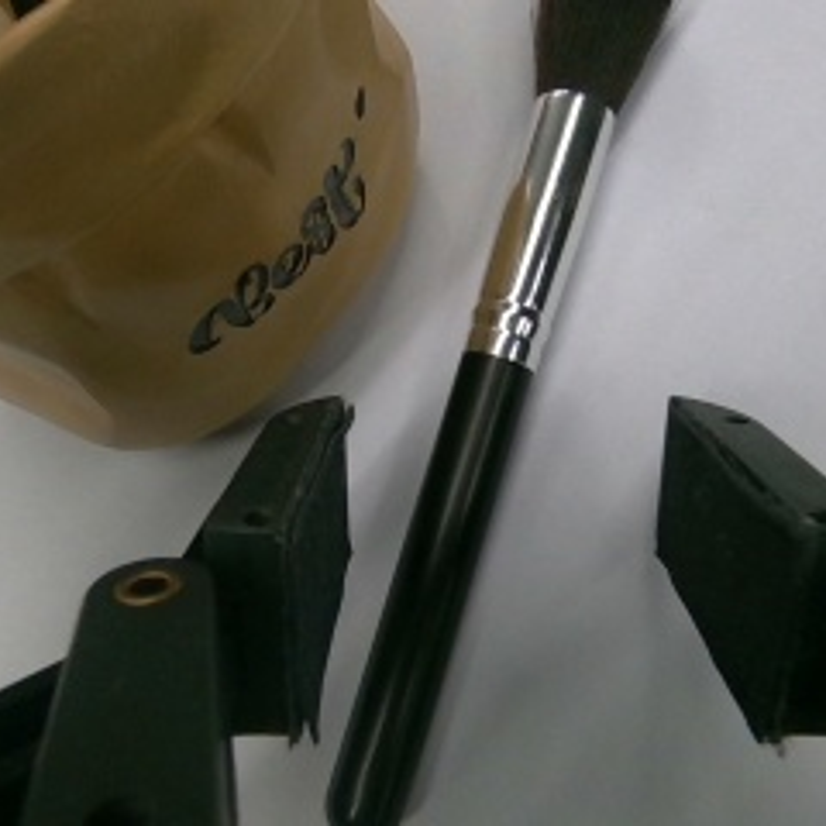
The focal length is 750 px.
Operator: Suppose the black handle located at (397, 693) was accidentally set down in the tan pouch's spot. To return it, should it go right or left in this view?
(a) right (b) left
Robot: a
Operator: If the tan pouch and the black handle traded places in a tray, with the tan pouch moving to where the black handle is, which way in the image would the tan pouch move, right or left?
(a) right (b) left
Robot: a
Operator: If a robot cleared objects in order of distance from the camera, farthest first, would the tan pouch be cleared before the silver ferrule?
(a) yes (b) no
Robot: b
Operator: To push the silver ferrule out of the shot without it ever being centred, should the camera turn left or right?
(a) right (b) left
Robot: b
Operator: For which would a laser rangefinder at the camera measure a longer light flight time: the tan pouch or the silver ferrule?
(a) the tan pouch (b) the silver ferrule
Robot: b
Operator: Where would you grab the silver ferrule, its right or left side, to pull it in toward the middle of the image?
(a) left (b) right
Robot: a
